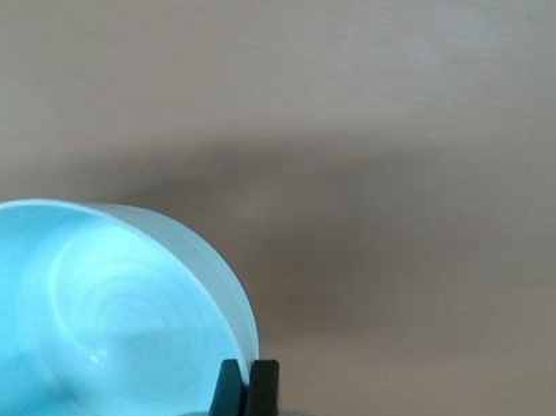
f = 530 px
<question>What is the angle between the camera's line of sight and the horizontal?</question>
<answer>77 degrees</answer>
